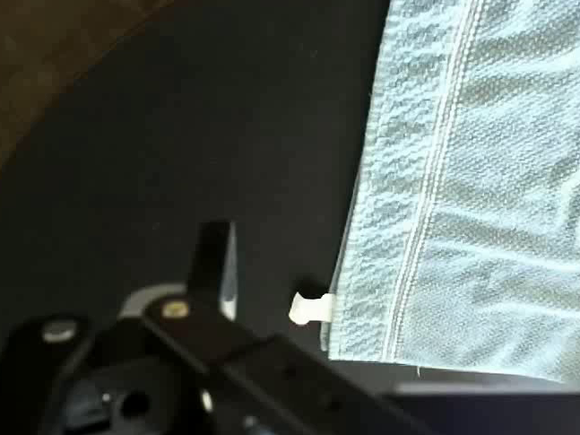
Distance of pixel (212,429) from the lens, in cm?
Approximately 10.1 centimetres

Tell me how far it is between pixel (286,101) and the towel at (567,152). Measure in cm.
Approximately 23.2 centimetres

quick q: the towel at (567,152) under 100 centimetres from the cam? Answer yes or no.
Yes

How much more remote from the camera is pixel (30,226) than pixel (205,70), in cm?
Approximately 8.6 centimetres

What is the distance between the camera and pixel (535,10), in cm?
Approximately 46.3 centimetres

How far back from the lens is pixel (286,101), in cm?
Approximately 51.1 centimetres

